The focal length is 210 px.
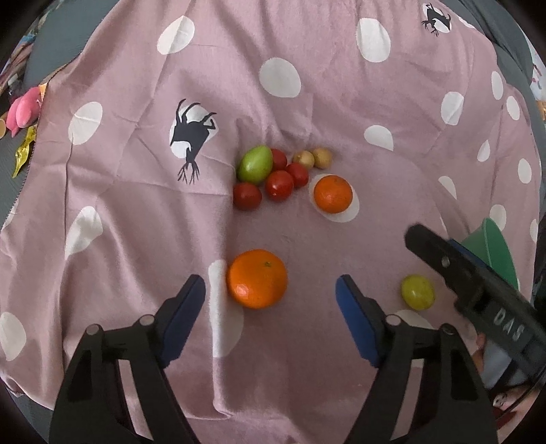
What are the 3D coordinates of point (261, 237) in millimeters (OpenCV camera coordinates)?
(-11, 13, 193)

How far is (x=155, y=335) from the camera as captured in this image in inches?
2.43

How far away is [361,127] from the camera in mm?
306

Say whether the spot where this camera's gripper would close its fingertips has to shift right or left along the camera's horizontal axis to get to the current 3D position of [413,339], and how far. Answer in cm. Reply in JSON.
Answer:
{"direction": "right", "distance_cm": 5.2}

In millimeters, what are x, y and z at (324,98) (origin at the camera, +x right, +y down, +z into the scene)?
(79, -192, 276)

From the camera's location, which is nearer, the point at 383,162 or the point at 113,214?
the point at 113,214

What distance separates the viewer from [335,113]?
28.2 centimetres

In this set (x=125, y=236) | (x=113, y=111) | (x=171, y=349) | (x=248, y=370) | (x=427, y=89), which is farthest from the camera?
(x=427, y=89)

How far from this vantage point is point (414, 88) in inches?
8.97

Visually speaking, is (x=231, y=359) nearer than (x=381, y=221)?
Yes

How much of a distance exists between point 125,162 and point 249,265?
19.6 cm

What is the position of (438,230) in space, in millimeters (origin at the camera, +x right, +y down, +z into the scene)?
(223, 9, 218)

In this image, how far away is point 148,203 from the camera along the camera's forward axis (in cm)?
18.3

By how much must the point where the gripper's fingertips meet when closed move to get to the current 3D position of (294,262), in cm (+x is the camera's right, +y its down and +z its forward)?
(2.0, 0.1, 5.7)

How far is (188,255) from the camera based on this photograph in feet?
0.557

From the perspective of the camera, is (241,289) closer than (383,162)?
Yes

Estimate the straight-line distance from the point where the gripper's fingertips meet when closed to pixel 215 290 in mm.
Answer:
42

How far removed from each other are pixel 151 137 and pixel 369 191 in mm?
290

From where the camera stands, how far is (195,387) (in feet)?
0.378

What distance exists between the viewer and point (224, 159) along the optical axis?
187 millimetres

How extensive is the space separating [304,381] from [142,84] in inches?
15.56

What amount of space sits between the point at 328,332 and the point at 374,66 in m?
0.349

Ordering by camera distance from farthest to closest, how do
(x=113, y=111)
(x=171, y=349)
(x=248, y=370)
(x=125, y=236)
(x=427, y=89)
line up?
(x=427, y=89)
(x=113, y=111)
(x=125, y=236)
(x=248, y=370)
(x=171, y=349)

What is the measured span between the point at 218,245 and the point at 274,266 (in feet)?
0.144

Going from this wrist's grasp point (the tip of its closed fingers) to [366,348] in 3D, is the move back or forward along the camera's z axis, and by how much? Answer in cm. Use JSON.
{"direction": "back", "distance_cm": 6.4}

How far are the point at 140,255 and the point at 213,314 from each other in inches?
3.41

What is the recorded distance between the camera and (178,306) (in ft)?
0.254
